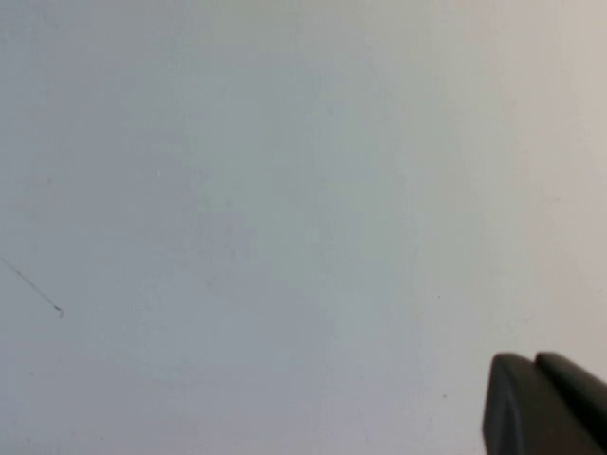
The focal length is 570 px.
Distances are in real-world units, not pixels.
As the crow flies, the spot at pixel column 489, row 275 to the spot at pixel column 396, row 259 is 3.9 inches.
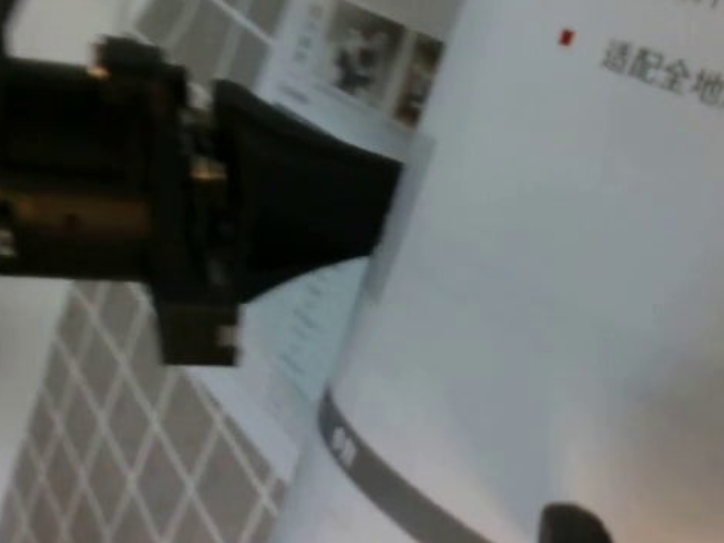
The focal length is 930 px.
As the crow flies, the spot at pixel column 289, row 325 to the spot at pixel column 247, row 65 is 4.9 inches.
